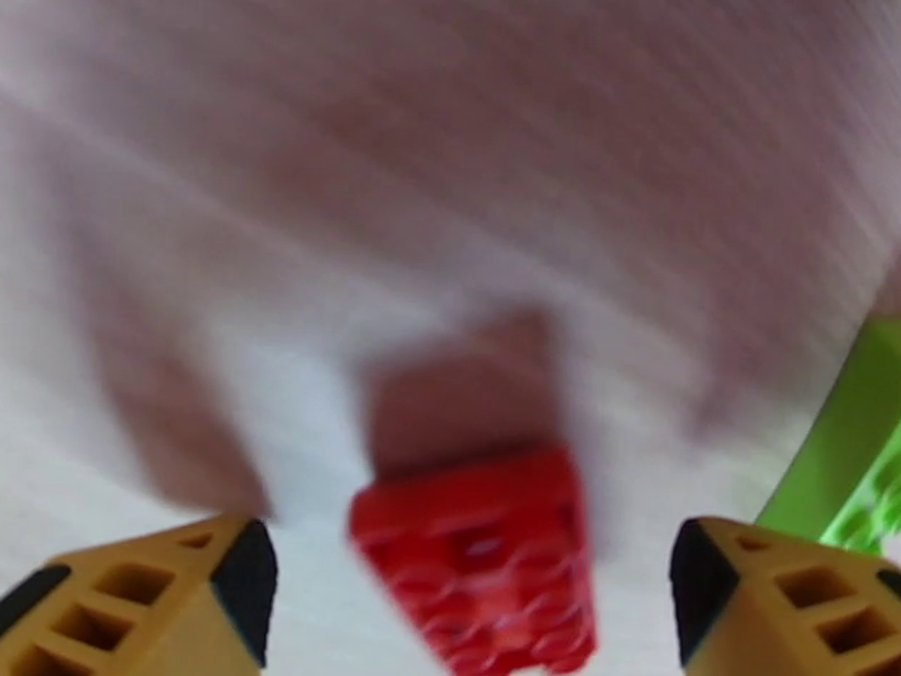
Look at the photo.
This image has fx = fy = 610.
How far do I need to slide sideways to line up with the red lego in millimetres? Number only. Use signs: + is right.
-2
